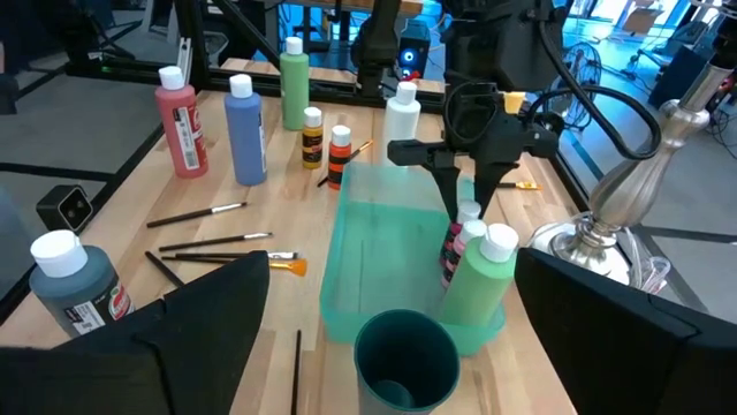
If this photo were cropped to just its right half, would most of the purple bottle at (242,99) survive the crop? no
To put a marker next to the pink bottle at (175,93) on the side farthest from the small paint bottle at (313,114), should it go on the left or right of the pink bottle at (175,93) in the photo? left
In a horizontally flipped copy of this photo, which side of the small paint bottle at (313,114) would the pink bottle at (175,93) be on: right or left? right
